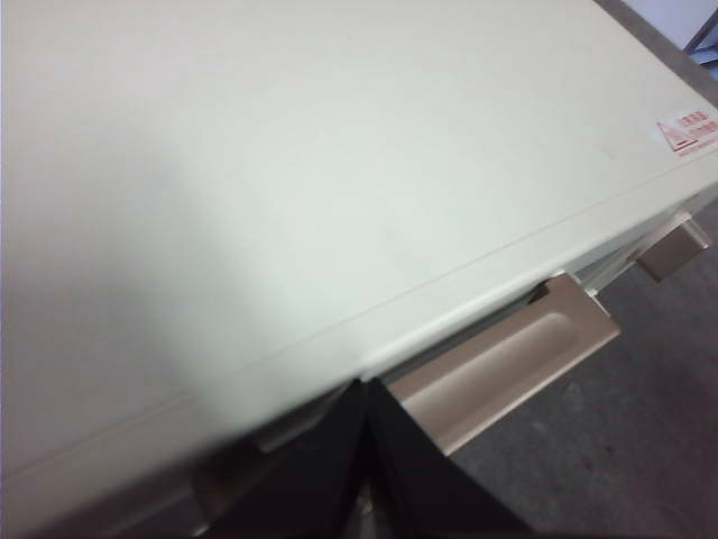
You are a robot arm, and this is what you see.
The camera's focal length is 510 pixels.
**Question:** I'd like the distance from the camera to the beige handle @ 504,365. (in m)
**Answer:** about 0.147 m

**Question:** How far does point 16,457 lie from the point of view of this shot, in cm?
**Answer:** about 9.7 cm

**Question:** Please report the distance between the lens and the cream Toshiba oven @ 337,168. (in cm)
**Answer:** about 15.5 cm

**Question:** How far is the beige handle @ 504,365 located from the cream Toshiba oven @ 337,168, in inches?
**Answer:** about 3.0 in

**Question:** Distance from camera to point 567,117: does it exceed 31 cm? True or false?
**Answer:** false

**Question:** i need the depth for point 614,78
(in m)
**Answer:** about 0.230 m

